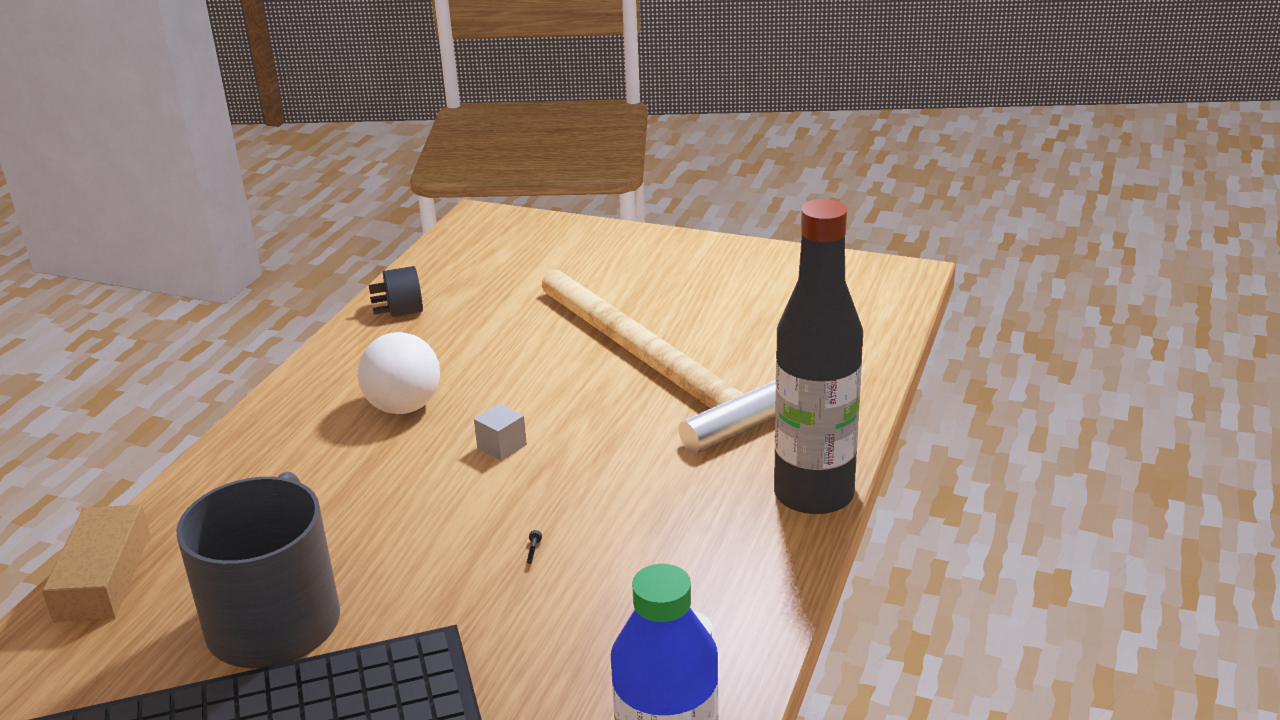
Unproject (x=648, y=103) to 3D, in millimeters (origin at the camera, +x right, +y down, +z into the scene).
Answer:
(25, -752, 4029)

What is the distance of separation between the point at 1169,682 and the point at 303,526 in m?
1.55

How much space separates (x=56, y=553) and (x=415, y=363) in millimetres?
1585

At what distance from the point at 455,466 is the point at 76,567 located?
0.28 meters

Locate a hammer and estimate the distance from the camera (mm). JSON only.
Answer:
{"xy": [674, 366], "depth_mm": 1142}

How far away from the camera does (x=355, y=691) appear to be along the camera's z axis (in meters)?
0.84

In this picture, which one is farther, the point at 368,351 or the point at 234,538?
the point at 368,351

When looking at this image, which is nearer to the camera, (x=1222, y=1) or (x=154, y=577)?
(x=154, y=577)

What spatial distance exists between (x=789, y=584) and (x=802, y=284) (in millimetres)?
205

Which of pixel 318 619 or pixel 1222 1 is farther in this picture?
pixel 1222 1

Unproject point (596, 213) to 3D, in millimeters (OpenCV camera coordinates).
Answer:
(-111, -372, 3490)

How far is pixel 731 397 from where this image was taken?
1.09m

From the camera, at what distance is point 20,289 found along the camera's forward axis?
3.25 meters

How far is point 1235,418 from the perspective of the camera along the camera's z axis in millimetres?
2616

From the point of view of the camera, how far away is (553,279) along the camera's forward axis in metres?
1.28

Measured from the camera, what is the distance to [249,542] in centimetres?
93.9

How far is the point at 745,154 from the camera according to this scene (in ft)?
12.38

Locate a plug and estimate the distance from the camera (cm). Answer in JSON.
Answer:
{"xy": [398, 292], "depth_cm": 125.0}

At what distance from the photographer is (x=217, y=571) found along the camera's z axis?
0.85 meters
